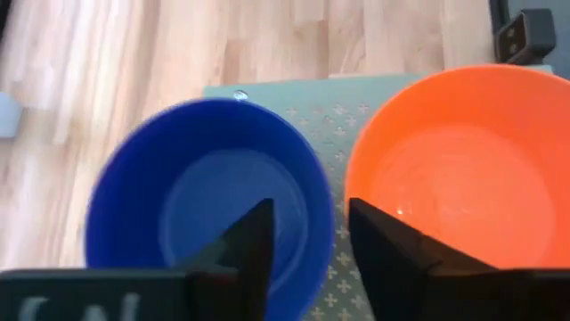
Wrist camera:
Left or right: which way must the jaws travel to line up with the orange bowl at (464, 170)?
right

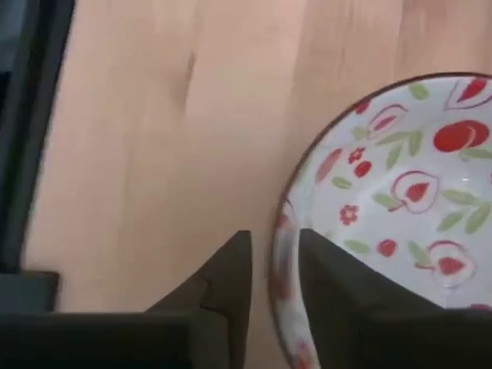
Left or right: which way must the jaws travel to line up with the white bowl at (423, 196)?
right

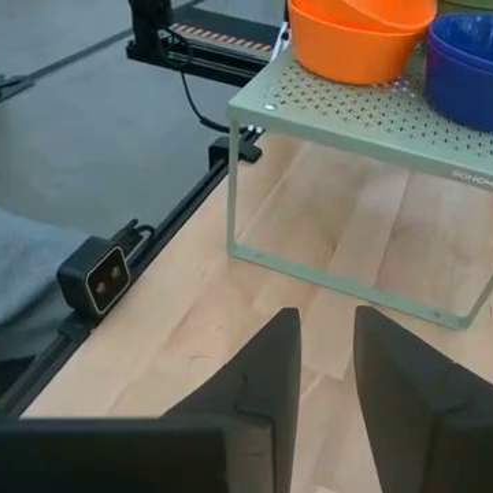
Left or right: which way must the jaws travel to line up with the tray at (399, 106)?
right

